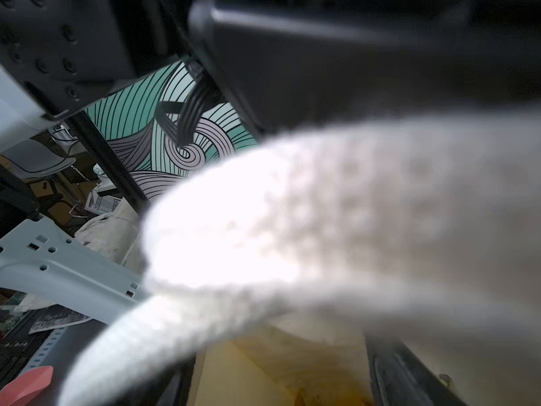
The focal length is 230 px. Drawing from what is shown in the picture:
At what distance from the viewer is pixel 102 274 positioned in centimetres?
27.2

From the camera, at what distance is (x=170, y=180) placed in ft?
1.919

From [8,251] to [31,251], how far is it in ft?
0.048

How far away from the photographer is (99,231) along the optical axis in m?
0.640

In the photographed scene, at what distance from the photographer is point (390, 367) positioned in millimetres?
65

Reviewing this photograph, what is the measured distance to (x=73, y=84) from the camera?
0.115 m

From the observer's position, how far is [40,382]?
0.468 m

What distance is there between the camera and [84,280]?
10.01 inches

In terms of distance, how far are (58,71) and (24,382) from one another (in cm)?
65.5

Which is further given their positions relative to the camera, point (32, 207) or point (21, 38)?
point (32, 207)

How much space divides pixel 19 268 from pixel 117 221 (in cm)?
42.2

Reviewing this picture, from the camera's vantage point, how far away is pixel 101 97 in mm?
118

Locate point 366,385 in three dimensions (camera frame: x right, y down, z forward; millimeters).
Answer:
(34, 60, 80)

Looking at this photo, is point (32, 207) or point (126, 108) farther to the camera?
point (126, 108)

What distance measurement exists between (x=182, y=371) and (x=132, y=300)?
25.3 cm

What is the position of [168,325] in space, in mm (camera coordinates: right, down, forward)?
(-23, 26, 53)

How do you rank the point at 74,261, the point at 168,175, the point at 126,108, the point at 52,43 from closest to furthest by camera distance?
1. the point at 52,43
2. the point at 74,261
3. the point at 126,108
4. the point at 168,175
